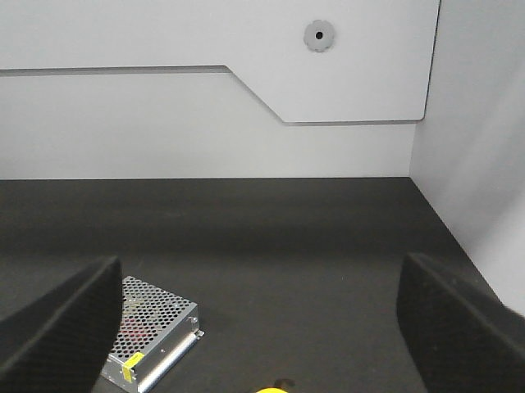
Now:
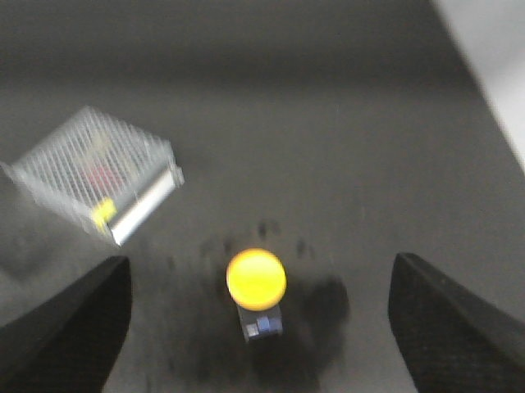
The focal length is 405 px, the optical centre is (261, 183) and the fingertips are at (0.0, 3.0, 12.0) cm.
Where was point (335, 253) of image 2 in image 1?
out of view
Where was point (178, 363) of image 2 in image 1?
out of view
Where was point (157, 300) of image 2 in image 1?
out of view
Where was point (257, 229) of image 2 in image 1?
[273, 384]
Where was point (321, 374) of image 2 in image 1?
out of view
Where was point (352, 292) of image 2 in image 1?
out of view
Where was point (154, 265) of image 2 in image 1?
out of view
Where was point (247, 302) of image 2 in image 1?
out of view
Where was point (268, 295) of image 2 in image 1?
out of view
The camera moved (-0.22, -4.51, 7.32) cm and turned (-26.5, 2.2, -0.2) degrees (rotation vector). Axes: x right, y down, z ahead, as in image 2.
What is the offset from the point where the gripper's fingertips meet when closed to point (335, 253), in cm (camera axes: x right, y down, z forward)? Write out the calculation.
Same point in image 1: out of view, so can't triangulate
Estimated depth ~ 36.9 cm
Right of the camera = (x - centre x) * depth / focal length = (335 - 261) * 36.9 / 405 = 6.7 cm
Down from the camera = (y - centre y) * depth / focal length = (253 - 183) * 36.9 / 405 = 6.4 cm
From the fingertips = (right, down, depth) - fingertips = (6.7, 6.4, 36.9) - (0.0, 3.0, 12.0) = (6.7, 3.4, 24.9) cm
Would the fingertips close on that exact spot? no
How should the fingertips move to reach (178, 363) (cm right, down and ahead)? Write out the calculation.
Same point in image 1: out of view, so can't triangulate
Estimated depth ~ 31.1 cm
Right of the camera = (x - centre x) * depth / focal length = (178 - 261) * 31.1 / 405 = -6.4 cm
Down from the camera = (y - centre y) * depth / focal length = (363 - 183) * 31.1 / 405 = 13.8 cm
From the fingertips = (right, down, depth) - fingertips = (-6.4, 13.8, 31.1) - (0.0, 3.0, 12.0) = (-6.4, 10.8, 19.1) cm
Would the fingertips close on that exact spot? no
